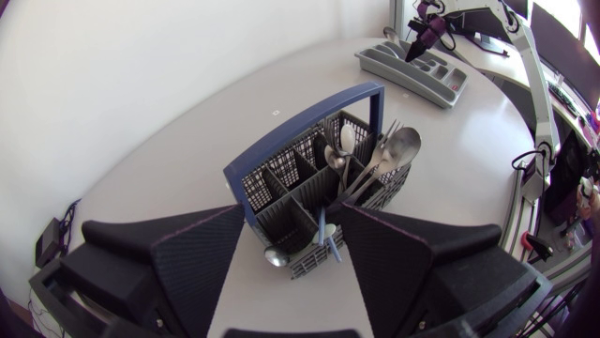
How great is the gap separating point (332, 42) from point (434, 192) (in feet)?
2.537

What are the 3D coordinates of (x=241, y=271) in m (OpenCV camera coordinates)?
(-0.083, 0.196, 0.307)

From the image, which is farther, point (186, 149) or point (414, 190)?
point (186, 149)

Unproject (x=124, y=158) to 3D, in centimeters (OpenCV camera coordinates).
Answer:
(-57.0, 1.7, 56.3)

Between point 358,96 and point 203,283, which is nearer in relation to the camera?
point 203,283

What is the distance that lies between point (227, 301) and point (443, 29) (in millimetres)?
830

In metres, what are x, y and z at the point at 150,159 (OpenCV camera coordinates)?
(-0.416, 0.018, 0.530)

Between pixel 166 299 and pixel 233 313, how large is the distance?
1.017 feet

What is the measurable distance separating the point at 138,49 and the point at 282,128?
57.7 centimetres

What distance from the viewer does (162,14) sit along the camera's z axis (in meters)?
0.437

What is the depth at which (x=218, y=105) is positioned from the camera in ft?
2.094

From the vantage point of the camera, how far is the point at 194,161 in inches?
19.34

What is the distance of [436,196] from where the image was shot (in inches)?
13.09

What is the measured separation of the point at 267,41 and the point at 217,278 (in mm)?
811

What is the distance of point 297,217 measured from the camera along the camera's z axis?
0.912 ft

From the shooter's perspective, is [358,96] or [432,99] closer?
[358,96]

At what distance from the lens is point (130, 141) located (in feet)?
1.851

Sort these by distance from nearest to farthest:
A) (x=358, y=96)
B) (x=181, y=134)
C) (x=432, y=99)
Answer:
(x=358, y=96)
(x=432, y=99)
(x=181, y=134)

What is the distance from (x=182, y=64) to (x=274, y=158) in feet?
1.648

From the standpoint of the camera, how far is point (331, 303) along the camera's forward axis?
255mm

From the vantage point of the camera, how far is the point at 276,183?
29.1cm

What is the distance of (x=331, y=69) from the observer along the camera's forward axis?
681 mm

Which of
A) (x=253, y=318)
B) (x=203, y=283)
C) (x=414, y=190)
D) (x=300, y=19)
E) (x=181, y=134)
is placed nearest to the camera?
(x=203, y=283)
